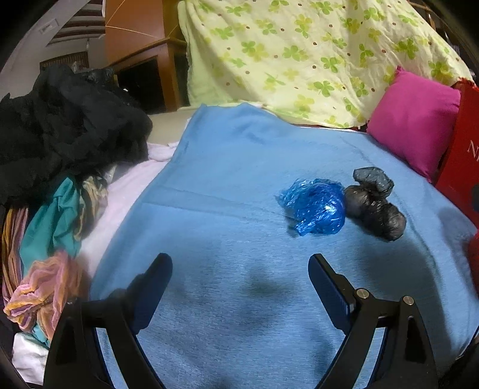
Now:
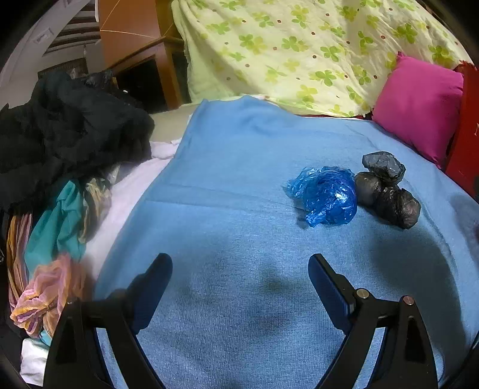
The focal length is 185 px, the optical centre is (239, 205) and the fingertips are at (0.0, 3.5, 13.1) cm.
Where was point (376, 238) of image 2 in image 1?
[362, 248]
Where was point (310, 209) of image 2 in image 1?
[300, 219]
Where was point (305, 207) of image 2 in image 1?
[295, 217]
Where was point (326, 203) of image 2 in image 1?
[316, 214]
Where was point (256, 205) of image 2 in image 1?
[249, 212]
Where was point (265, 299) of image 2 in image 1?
[255, 302]
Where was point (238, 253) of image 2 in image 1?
[231, 258]
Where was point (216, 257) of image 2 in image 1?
[209, 261]
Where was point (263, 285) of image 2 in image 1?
[254, 288]
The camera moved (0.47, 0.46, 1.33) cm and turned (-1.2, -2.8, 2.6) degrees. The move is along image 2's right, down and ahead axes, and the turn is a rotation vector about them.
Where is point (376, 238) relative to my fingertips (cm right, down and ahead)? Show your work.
Match in image 1: (362, 248)
Lens distortion: too large to triangulate
Depth ≈ 18.5 cm
Right of the camera ≈ 17.5 cm
Down from the camera ≈ 4.2 cm
From the fingertips = (right, down, depth) - fingertips = (17.5, 4.2, 18.5) - (0.0, 3.5, 13.1) = (17.5, 0.7, 5.4) cm
Would the fingertips close on that exact spot? no
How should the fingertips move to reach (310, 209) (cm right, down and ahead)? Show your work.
Match in image 1: (300, 219)
Lens distortion: small
Corrected for the turn = (300, 219) rotated by (1.2, 2.8, -2.6) degrees = (311, 212)
Parallax in y = 212 - 209 = 3 px, too small to triangulate
Depth ≈ 21.9 cm
Right of the camera ≈ 8.9 cm
Down from the camera ≈ 0.5 cm
From the fingertips = (right, down, depth) - fingertips = (8.9, 0.5, 21.9) - (0.0, 3.5, 13.1) = (8.9, -3.0, 8.8) cm
Would the fingertips close on that exact spot? no
